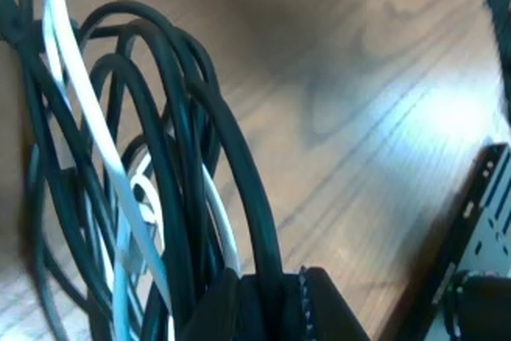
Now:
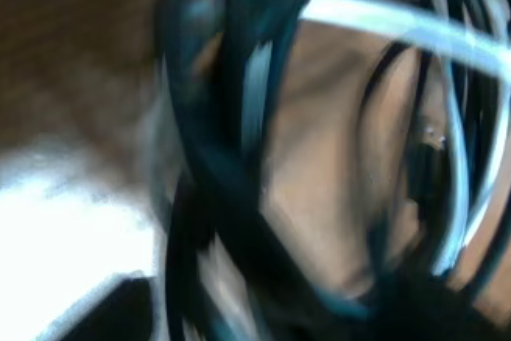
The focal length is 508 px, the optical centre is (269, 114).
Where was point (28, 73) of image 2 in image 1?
out of view
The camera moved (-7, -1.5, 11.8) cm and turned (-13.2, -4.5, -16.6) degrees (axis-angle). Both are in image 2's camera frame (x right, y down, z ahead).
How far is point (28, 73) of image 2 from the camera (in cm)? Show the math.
In image 1: out of view, so can't triangulate
Depth ≈ 12.1 cm
